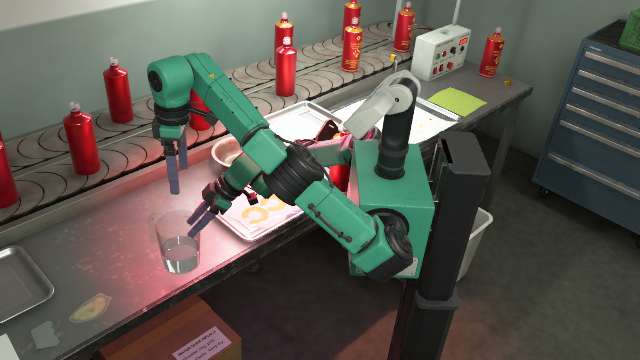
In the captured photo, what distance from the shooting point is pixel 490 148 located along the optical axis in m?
3.663

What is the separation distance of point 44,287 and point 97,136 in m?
0.677

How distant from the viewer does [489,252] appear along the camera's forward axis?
2841 millimetres

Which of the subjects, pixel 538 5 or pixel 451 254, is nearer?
pixel 451 254

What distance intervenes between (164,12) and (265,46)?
2.093 ft

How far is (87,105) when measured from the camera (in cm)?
233.1

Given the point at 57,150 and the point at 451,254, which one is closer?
the point at 451,254

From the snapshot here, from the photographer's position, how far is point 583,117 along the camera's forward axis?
2.814 m

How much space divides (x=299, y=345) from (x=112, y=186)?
1023mm

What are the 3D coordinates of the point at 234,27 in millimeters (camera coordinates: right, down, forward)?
(-412, -734, 2696)

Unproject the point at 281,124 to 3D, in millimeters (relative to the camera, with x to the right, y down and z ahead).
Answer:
(-147, -212, 2135)

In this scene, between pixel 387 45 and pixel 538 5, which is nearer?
pixel 387 45

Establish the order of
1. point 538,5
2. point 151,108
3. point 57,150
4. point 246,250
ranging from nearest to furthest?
1. point 246,250
2. point 57,150
3. point 151,108
4. point 538,5

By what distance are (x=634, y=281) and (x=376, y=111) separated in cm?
229.2

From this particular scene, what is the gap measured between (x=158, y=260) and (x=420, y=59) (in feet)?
5.272

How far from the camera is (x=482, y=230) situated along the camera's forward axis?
8.177 ft

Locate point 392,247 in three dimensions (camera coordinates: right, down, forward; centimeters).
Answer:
(14.0, 13.0, 107.9)

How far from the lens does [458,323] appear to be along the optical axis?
245.2 cm

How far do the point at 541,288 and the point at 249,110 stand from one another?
6.907 feet

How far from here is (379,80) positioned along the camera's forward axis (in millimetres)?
2560

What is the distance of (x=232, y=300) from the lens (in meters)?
2.470

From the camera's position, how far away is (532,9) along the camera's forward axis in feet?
10.694

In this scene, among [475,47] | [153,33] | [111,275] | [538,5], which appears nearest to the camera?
[111,275]
